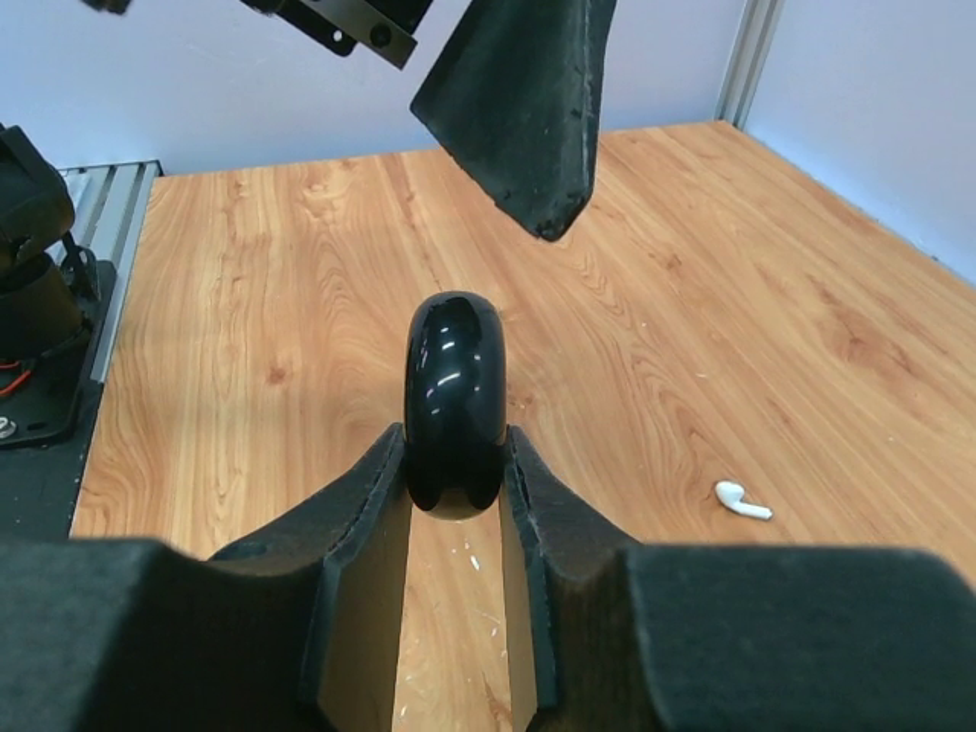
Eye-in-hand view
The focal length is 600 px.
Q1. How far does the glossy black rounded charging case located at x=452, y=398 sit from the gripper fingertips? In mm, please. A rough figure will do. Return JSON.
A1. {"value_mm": 41}

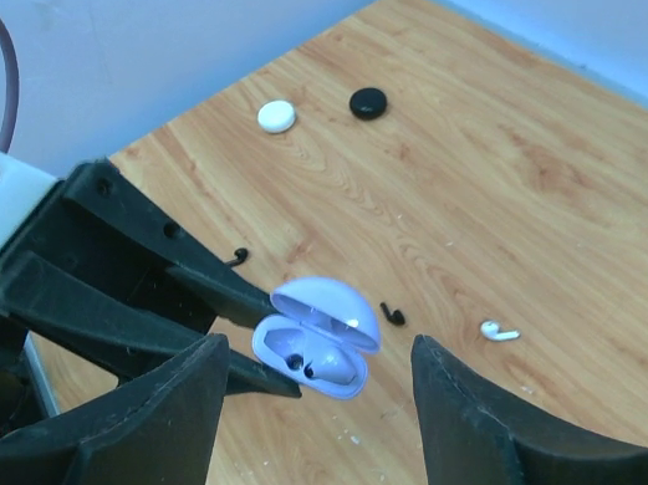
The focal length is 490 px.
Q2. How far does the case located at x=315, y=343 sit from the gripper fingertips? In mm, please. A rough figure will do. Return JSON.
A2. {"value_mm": 43}

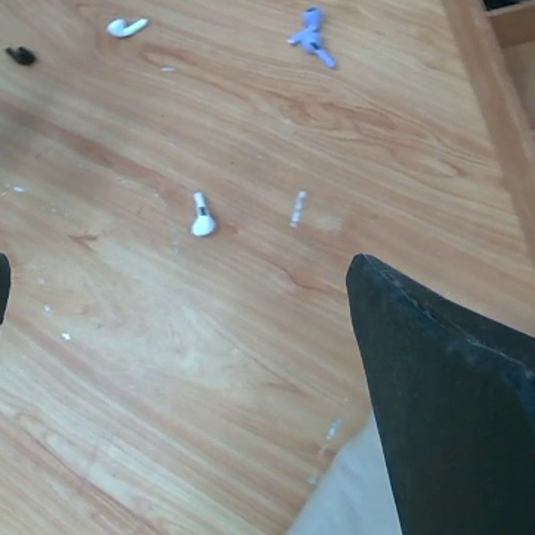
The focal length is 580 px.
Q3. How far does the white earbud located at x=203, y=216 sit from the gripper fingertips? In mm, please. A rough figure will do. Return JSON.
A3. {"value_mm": 252}

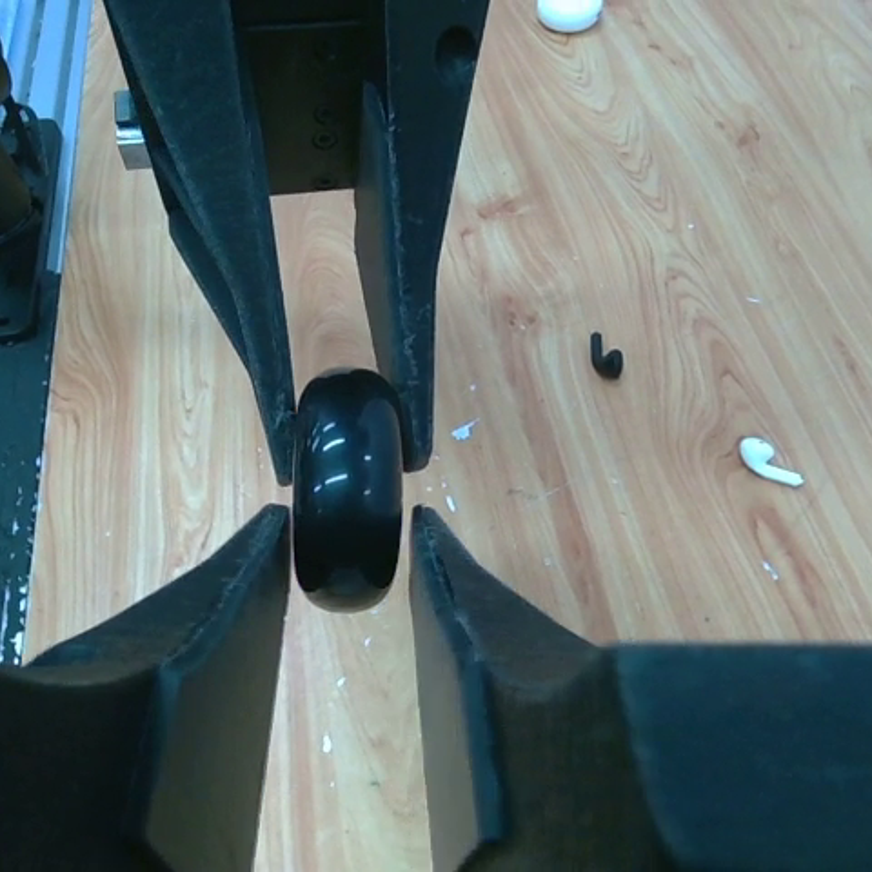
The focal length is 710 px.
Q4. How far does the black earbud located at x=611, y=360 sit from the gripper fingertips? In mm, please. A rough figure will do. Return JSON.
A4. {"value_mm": 271}

